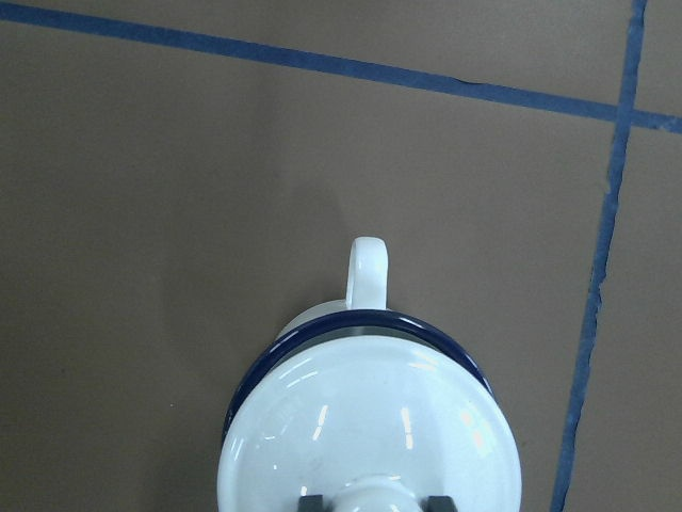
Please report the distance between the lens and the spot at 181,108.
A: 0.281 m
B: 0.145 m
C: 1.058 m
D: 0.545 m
A
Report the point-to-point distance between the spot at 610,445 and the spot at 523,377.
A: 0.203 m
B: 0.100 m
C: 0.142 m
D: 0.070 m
D
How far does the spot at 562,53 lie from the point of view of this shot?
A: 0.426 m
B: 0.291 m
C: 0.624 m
B
